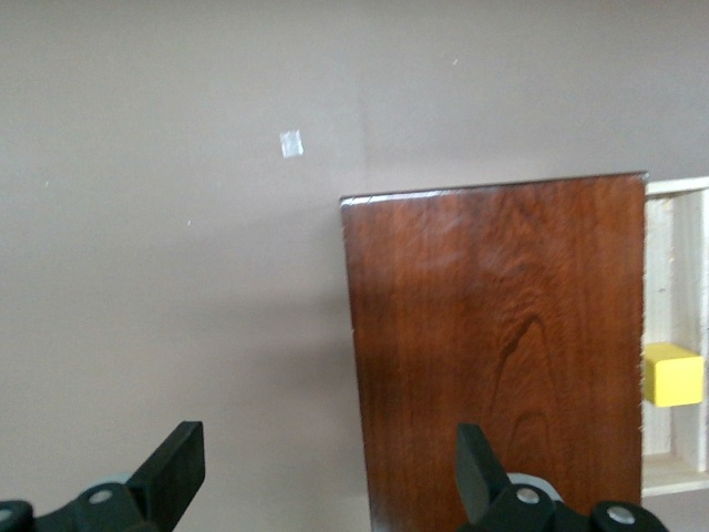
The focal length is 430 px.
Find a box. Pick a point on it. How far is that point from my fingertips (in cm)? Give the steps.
Where the fingertips would meet: at (331, 433), depth ~ 16.4 cm
Box: at (497, 354), depth ~ 37.6 cm
Ahead = object depth - fingertip depth = 37.6 - 16.4 = 21.2 cm
Right of the fingertips ~ 13.3 cm
Down from the fingertips ~ 1.1 cm
Distance = sqrt(ahead**2 + right**2 + down**2) = sqrt(21.2**2 + 13.3**2 + 1.1**2) = 25.1 cm
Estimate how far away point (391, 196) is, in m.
0.355
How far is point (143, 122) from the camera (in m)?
0.537
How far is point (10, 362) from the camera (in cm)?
57.7
